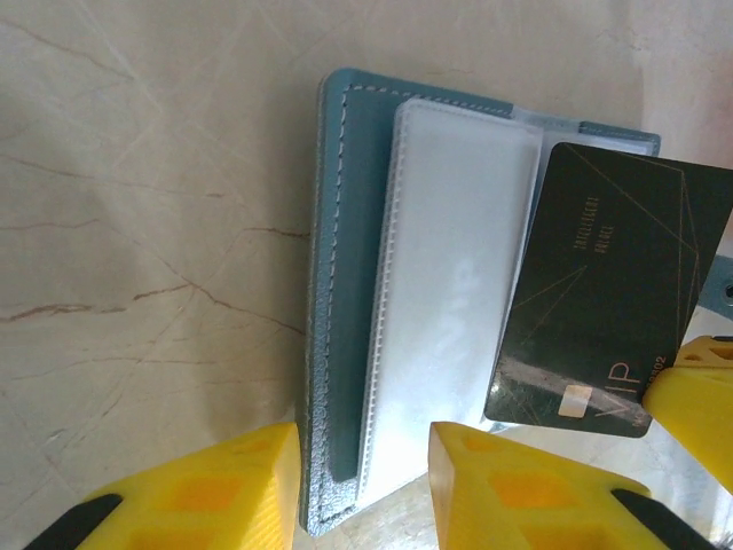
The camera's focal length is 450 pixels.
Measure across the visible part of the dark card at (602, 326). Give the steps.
True size: about 8.6 cm
Edges: (576, 429), (647, 157)
Size in the image = sqrt((647 - 576)^2 + (429 - 157)^2) = 281 px
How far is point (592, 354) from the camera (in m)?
0.136
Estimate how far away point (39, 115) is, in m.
0.066
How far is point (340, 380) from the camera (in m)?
0.100
